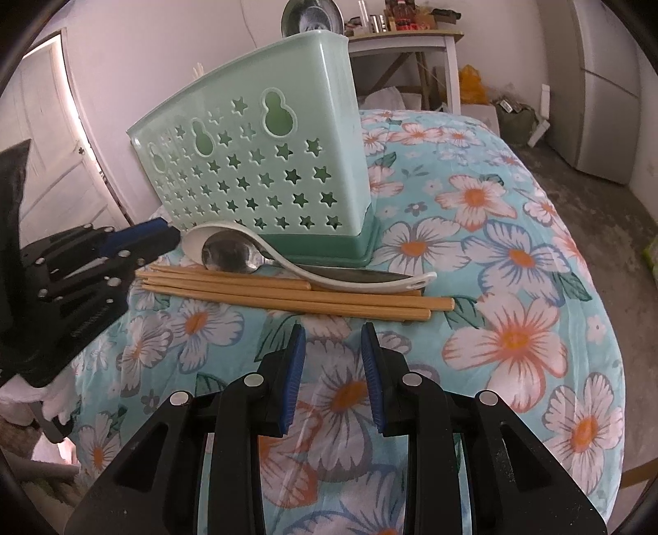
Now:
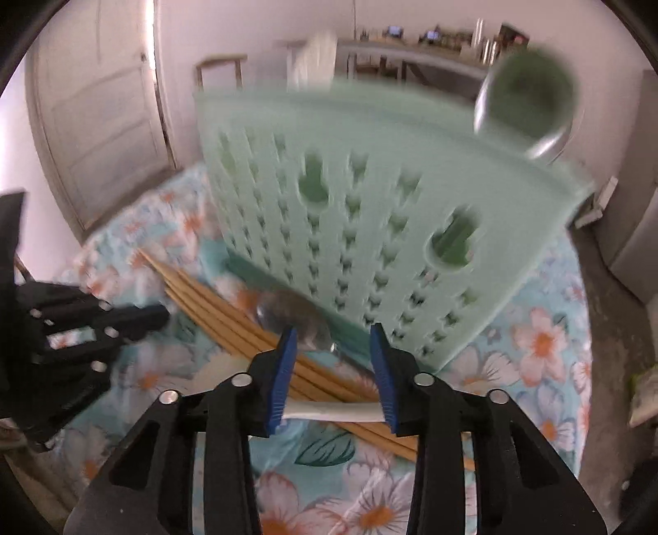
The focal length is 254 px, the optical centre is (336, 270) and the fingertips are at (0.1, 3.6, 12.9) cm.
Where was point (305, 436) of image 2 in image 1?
[259, 334]
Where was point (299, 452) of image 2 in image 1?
[255, 350]
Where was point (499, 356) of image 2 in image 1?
[431, 220]
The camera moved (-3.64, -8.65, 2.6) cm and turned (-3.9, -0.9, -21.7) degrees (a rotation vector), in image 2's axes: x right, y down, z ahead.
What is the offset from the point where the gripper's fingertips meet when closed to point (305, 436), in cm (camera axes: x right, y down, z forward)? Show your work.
In image 1: (259, 334)
Lens distortion: too large to triangulate
Depth by eye ≈ 12.3 cm
Right of the camera ≈ -1.8 cm
Down from the camera ≈ 9.6 cm
From the fingertips = (right, down, depth) − fingertips = (-1.8, 9.6, 12.3) − (0.1, 3.6, 12.9) = (-1.9, 6.0, -0.6) cm
Is that point where the fingertips would close? no
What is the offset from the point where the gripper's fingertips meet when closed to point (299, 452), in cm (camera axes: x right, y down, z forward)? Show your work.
In image 1: (255, 350)
Lens distortion: too large to triangulate
Depth by eye ≈ 11.6 cm
Right of the camera ≈ -2.1 cm
Down from the camera ≈ 10.3 cm
From the fingertips = (right, down, depth) − fingertips = (-2.1, 10.3, 11.6) − (0.1, 3.6, 12.9) = (-2.2, 6.7, -1.3) cm
Is that point where the fingertips would close? no
